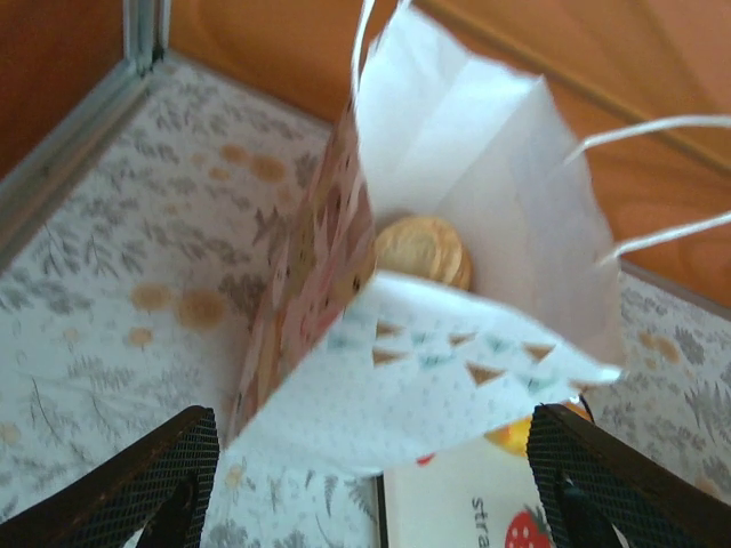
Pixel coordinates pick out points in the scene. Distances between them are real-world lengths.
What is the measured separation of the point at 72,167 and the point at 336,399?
37.4 cm

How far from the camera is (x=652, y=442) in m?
0.529

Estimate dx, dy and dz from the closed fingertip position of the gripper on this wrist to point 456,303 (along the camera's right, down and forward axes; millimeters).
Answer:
(29, -23, 59)

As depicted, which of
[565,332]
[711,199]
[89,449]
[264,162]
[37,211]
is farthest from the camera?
[711,199]

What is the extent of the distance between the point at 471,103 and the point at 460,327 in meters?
0.182

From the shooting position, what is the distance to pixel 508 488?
1.371 ft

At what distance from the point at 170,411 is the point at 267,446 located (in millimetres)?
90

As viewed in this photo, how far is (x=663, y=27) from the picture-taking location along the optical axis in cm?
48.1

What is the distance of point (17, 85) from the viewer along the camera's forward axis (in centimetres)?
39.2

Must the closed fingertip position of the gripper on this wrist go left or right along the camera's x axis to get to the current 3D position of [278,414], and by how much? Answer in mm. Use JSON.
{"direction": "left", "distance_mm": 52}

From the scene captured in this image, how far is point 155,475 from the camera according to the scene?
70mm

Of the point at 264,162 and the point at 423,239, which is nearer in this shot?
the point at 423,239

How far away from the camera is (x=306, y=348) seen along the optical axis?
19.1 centimetres

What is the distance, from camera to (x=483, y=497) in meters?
0.403

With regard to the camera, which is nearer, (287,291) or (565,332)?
(565,332)

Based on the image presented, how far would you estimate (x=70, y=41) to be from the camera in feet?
1.452

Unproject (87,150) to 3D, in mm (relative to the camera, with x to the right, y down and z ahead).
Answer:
(-281, -124, 445)

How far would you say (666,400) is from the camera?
1.897 feet

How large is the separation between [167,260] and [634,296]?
25.64 inches

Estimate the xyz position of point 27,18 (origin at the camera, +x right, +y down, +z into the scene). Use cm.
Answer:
(-28.6, -21.5, 37.4)

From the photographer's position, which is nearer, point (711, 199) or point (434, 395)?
point (434, 395)

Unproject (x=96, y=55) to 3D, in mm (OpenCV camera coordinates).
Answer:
(-306, -247, 500)

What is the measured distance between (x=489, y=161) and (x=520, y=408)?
18.4 cm

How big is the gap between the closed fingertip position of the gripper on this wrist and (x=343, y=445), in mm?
207

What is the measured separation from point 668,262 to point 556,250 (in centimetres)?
64.1

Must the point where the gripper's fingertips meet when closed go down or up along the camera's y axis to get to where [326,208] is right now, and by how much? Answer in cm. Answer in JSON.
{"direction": "up", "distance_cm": 6.2}

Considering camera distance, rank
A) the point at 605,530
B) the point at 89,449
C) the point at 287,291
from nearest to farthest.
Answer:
the point at 605,530, the point at 287,291, the point at 89,449
